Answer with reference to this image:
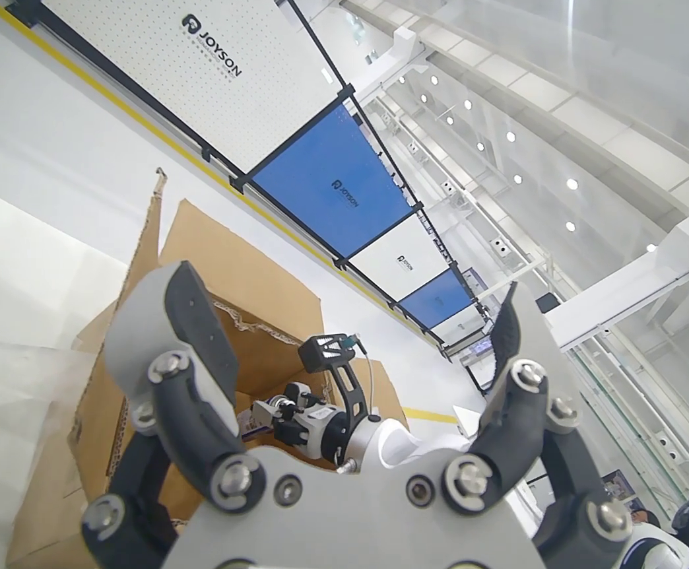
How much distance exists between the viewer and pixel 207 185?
2.185 m

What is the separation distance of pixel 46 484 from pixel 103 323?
15.9cm

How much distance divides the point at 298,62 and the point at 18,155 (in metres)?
1.604

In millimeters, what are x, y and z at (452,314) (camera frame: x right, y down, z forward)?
(1896, 525, 5501)

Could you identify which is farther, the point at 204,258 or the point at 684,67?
the point at 684,67

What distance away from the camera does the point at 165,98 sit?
1.940 m

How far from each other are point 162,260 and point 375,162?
269.4 centimetres

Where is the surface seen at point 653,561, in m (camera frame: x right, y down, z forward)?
(1.241, 1.132, 1.108)

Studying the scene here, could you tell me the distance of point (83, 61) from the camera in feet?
5.641

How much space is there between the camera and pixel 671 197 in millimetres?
5520

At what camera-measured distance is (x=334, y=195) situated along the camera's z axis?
2.927 meters

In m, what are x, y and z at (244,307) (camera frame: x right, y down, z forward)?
(-0.134, 0.031, 0.431)

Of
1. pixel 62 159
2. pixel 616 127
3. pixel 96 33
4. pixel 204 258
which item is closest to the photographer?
pixel 204 258

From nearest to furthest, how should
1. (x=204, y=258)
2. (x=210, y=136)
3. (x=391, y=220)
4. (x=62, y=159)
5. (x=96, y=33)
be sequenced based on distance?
(x=204, y=258) → (x=62, y=159) → (x=96, y=33) → (x=210, y=136) → (x=391, y=220)

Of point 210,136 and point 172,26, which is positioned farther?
point 210,136

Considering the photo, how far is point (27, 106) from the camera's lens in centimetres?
124.2

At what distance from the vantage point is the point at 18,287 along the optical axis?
366 millimetres

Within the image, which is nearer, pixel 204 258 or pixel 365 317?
pixel 204 258

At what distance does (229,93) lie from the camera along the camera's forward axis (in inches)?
79.53

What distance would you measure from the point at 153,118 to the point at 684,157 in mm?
8915

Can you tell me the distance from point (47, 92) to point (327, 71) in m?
1.570

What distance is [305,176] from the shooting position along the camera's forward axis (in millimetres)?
2684

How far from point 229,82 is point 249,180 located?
0.755m
